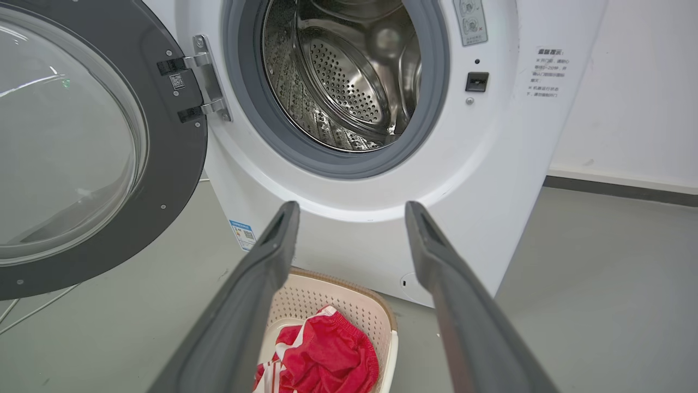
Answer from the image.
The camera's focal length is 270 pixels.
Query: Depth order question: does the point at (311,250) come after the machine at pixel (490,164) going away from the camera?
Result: Yes.
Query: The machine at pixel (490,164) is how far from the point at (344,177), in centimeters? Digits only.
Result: 22.8
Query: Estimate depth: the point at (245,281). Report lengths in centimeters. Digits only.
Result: 7.7
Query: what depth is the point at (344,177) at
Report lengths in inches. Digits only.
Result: 18.6
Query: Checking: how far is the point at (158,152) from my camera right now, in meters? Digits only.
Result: 0.417
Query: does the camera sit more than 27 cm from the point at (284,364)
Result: Yes.
